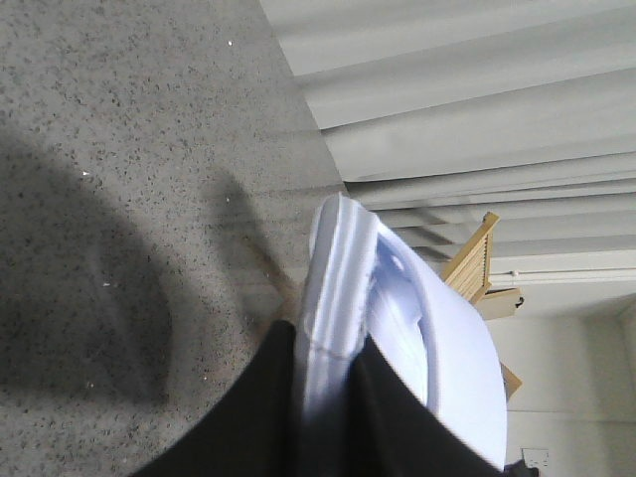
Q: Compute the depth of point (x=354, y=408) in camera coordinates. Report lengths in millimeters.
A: 90 millimeters.
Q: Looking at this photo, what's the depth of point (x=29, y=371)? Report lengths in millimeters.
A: 224 millimeters.
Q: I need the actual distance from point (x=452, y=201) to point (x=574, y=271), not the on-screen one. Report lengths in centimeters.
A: 54 centimeters.
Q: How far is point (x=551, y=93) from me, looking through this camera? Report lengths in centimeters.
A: 70 centimeters.
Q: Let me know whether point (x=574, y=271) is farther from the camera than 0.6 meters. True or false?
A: True.
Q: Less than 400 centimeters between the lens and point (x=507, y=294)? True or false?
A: True.
